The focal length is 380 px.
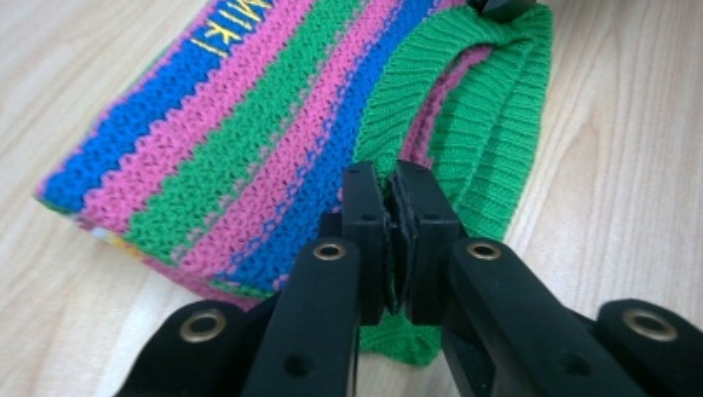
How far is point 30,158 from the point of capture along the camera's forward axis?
0.15 meters

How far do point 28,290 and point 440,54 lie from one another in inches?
6.25

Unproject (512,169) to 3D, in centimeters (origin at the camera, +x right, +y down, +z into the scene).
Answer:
(5.5, -1.0, 12.6)

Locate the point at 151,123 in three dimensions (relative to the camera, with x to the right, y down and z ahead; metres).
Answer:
(-0.062, -0.023, 0.116)

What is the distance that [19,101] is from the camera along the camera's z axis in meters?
0.17

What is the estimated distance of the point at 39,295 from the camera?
0.12 m

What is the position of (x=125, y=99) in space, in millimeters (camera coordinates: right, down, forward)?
(-72, -31, 119)

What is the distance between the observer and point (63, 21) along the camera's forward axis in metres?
0.19

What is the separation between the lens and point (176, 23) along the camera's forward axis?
0.18 meters

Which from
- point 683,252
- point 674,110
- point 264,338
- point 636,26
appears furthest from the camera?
point 636,26

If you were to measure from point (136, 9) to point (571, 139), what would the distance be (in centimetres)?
21.1

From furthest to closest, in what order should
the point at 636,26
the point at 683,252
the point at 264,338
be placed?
1. the point at 636,26
2. the point at 683,252
3. the point at 264,338

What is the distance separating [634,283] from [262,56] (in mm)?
138

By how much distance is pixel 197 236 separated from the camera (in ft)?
0.35

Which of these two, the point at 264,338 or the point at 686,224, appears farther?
the point at 686,224

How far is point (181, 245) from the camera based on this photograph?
0.342ft

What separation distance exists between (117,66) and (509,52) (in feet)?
0.56

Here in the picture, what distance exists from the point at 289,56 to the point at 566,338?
0.395 ft

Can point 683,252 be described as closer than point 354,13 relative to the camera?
Yes

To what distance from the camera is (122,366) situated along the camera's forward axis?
11.1cm

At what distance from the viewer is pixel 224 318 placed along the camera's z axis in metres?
0.06

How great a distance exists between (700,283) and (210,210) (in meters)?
0.14

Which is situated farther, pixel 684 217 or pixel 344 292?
pixel 684 217
